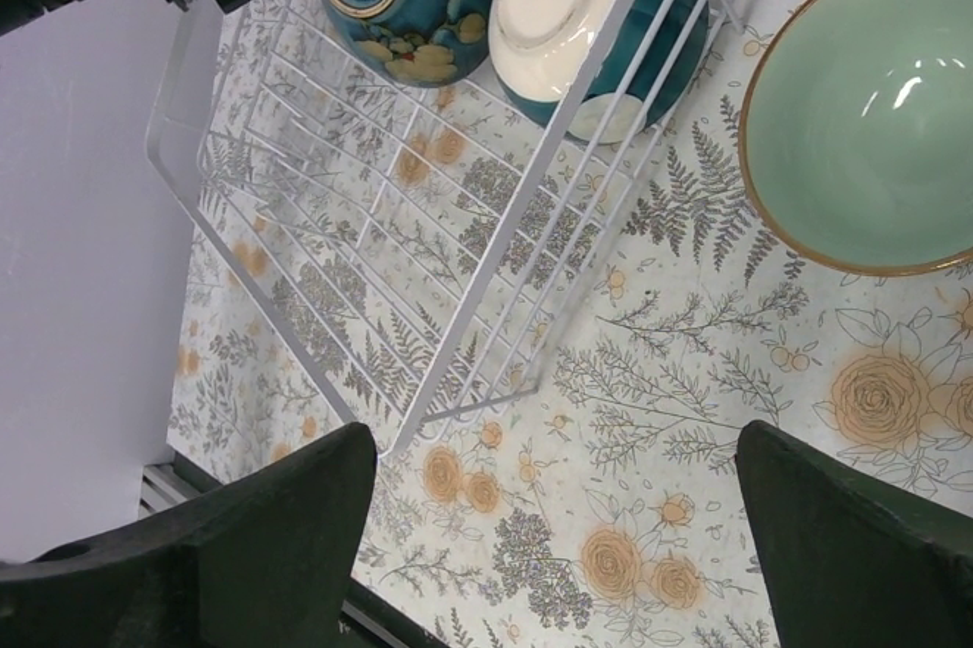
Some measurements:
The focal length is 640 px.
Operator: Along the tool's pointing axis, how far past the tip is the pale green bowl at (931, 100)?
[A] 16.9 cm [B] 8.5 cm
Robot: [A] 16.9 cm
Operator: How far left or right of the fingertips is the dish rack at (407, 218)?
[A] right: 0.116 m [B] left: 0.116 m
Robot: [B] left: 0.116 m
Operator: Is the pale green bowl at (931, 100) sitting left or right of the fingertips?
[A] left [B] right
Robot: [B] right
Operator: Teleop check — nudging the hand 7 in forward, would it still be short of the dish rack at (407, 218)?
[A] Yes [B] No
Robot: [A] Yes
